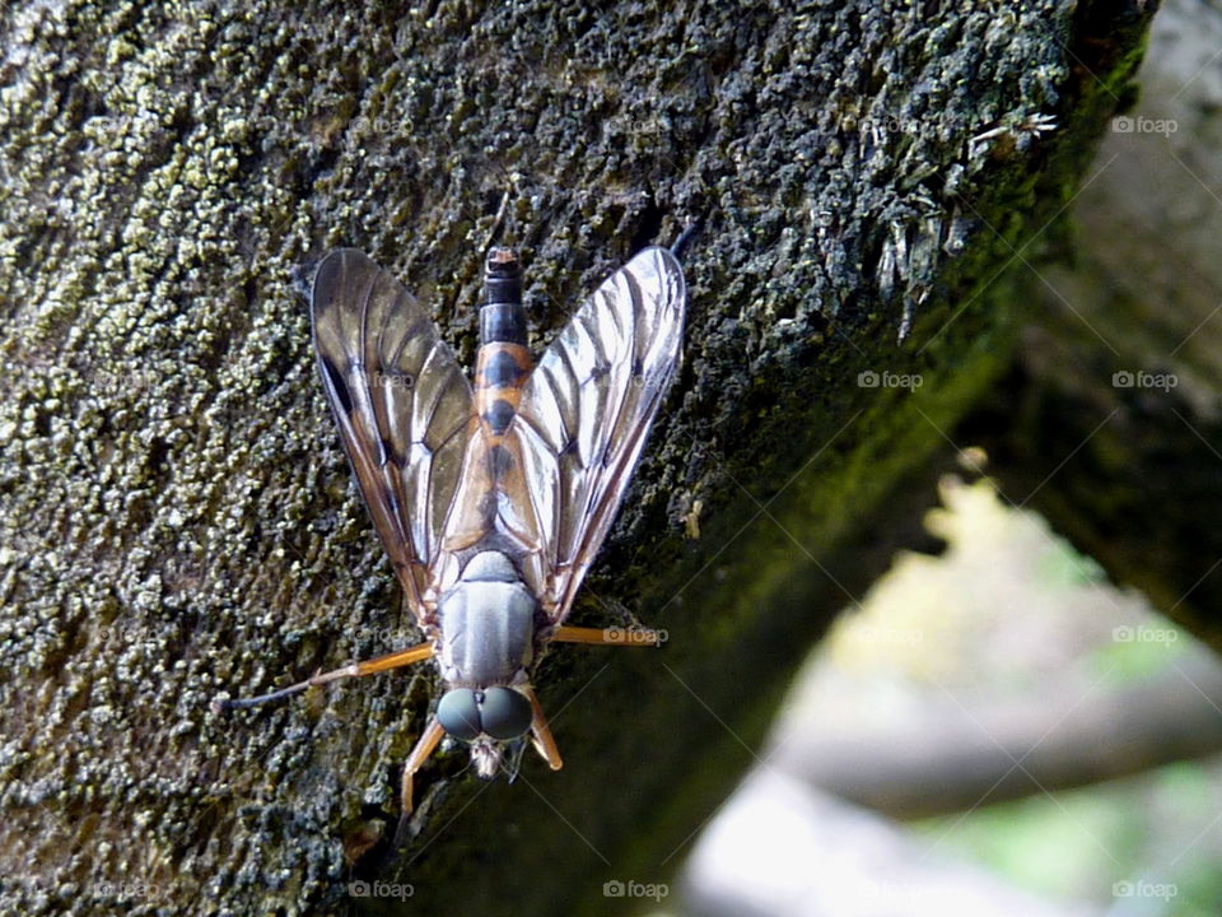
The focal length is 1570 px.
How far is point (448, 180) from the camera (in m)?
0.04
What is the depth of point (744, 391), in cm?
3.8
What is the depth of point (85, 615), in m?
0.04
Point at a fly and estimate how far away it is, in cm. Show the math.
Location: (490, 475)
Edges: (409, 811), (516, 256)
Size in pixels = sqrt((516 - 409)**2 + (811 - 256)**2) = 565 px
Physical size ~ 1.5 cm
Distance = focal length * physical size / size in pixels = 1570 * 1.5 / 565 = 4.2 cm
